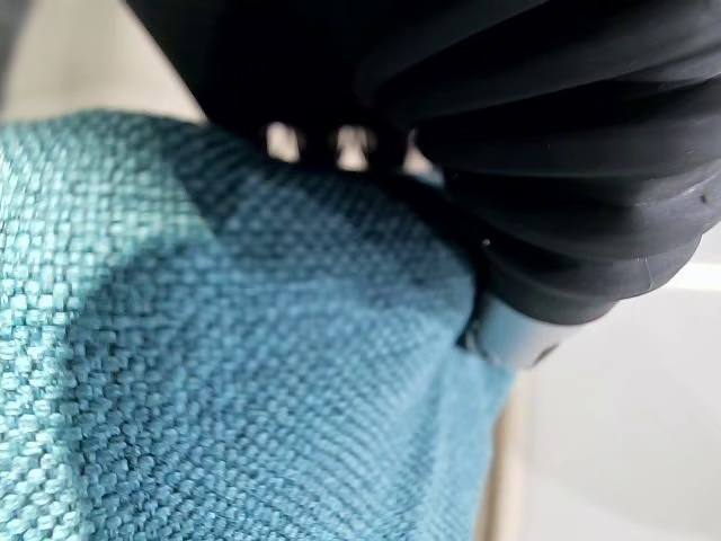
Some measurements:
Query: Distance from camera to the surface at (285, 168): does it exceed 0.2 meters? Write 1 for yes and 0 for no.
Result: 0
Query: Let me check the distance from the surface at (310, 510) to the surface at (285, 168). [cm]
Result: My estimate is 7 centimeters.
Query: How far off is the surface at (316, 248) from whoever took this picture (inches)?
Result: About 3 inches from the camera.
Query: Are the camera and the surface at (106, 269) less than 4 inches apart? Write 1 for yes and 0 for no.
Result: 1
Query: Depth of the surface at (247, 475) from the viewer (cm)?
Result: The surface at (247, 475) sits about 7 centimeters away.
